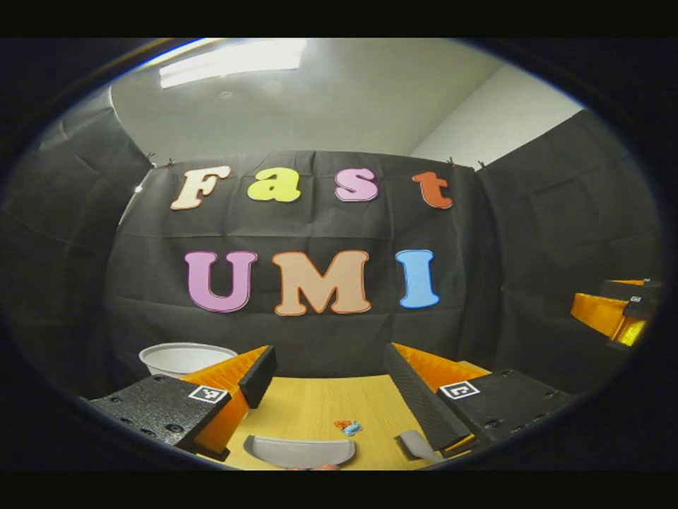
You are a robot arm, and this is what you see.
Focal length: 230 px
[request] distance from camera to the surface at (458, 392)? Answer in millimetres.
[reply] Around 63 mm.
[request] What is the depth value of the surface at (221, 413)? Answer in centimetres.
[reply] About 5.6 cm.
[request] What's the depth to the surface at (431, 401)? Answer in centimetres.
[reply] 6.6 cm.
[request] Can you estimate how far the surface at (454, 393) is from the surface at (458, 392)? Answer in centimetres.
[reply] ~0.2 cm
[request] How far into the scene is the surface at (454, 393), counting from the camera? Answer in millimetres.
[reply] The depth is 63 mm.
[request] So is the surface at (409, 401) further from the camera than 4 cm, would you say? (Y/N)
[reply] Y
